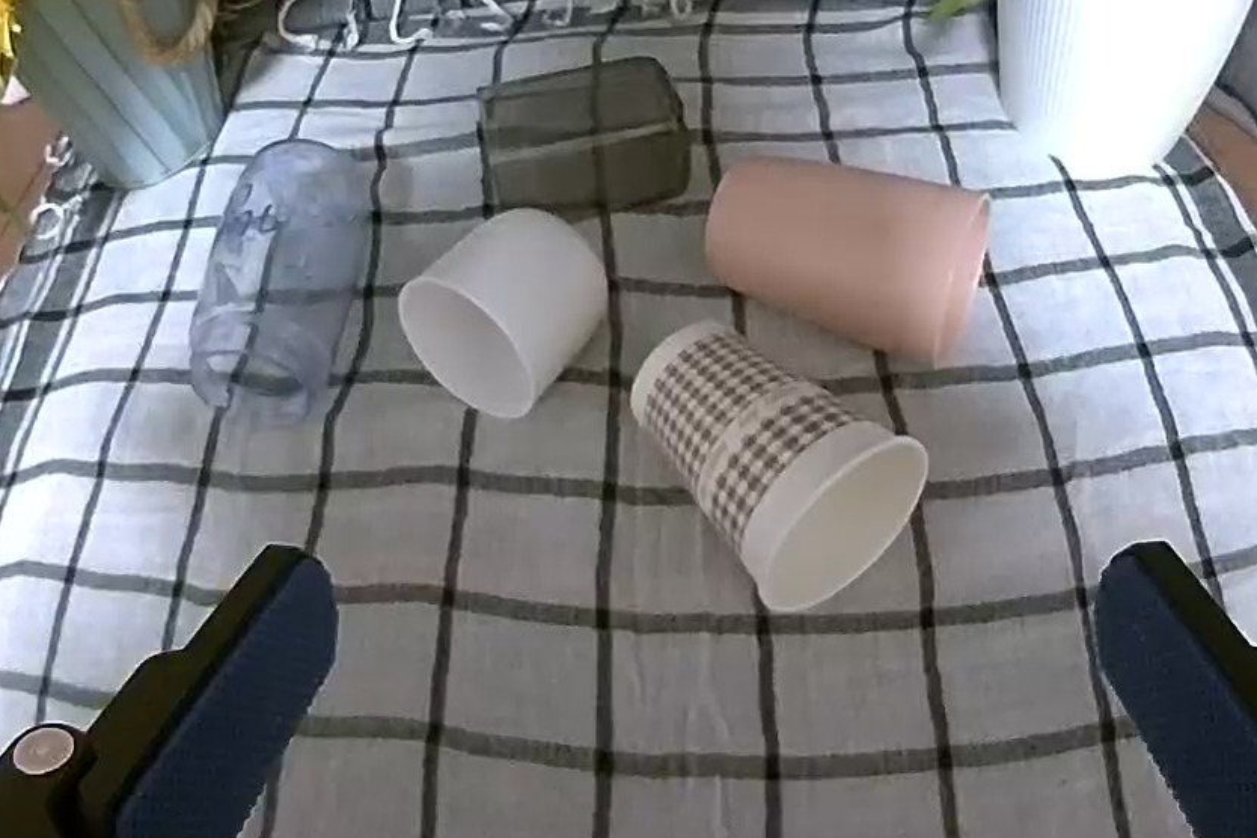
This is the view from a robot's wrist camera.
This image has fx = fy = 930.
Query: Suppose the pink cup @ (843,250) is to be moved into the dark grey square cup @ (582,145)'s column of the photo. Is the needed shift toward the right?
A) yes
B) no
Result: B)
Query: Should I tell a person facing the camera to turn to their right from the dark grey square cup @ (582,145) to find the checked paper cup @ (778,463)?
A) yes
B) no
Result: B)
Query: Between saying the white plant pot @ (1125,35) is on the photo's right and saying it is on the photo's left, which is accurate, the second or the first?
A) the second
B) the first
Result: B)
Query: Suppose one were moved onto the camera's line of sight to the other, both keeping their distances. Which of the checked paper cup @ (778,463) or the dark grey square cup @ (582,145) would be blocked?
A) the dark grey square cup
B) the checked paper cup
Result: A)
